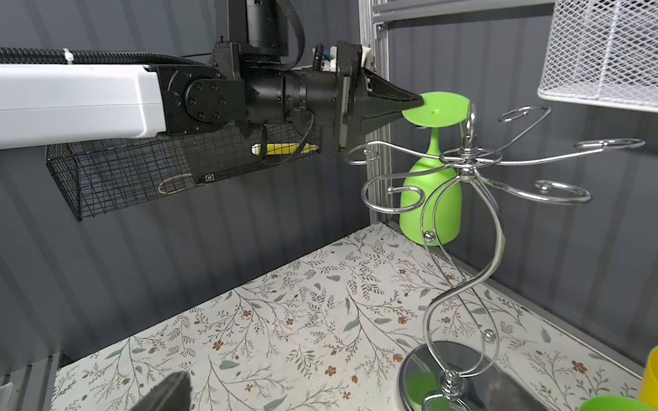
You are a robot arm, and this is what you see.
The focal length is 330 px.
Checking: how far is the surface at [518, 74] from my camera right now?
19.6 in from the camera.

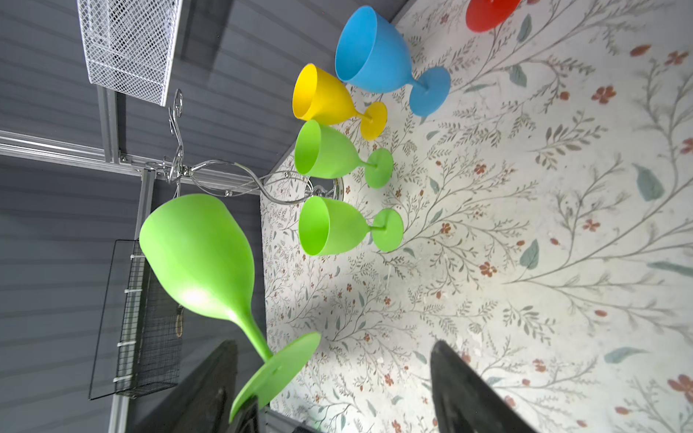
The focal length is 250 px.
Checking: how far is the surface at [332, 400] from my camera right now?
21.4 in from the camera.

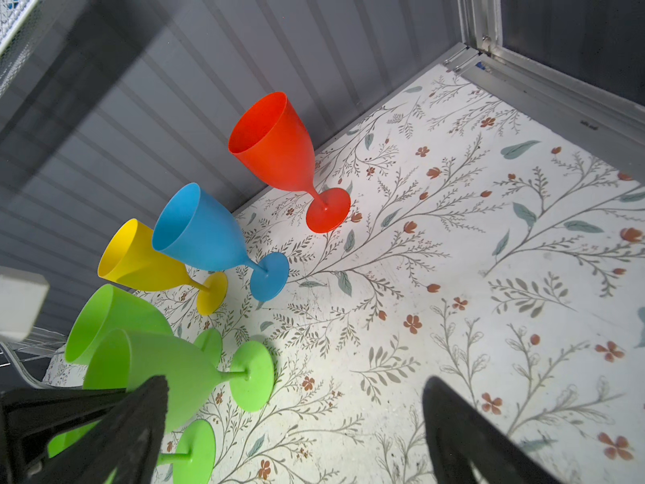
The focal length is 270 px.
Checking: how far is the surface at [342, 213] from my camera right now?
15.4 in from the camera.

